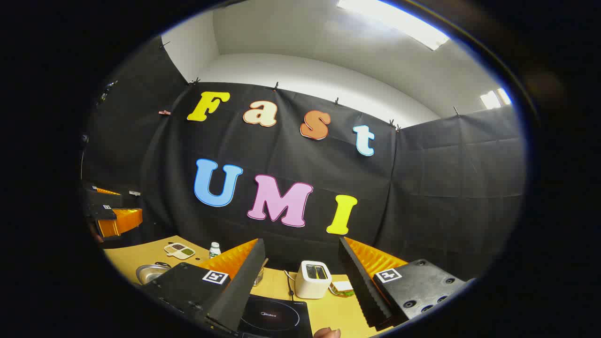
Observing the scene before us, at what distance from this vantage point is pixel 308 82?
1.39 metres

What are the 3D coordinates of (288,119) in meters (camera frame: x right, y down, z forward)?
(-0.097, -0.435, 1.040)

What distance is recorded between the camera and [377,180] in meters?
1.02

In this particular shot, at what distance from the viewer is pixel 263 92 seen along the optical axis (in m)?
1.02

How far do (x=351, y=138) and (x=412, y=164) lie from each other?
52.1 centimetres

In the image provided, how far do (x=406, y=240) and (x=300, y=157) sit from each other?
0.97 m

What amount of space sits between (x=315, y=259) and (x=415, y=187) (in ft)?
2.92

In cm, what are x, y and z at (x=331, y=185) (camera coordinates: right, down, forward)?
(20.0, 9.5, 97.7)

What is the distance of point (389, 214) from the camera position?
926 mm

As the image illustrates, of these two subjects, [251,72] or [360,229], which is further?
[251,72]

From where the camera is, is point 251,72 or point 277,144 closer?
point 277,144

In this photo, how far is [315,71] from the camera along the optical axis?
144.8cm

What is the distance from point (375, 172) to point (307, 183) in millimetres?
518

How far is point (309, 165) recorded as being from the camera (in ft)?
3.25

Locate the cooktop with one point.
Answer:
(274, 317)

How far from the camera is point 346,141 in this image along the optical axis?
1.05 m

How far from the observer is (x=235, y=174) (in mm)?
906

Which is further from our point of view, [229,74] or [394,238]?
[229,74]
